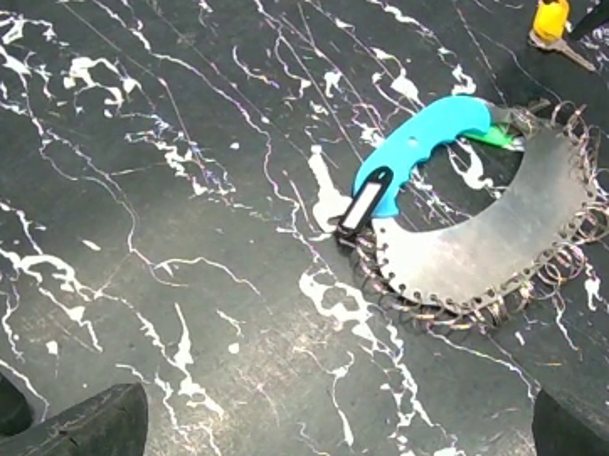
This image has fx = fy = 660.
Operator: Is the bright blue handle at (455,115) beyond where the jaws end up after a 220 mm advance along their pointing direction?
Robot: yes
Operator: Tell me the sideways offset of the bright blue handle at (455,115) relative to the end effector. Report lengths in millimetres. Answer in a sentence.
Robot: In the left-right direction, the bright blue handle at (455,115) is displaced from the claw by 69 mm to the right.
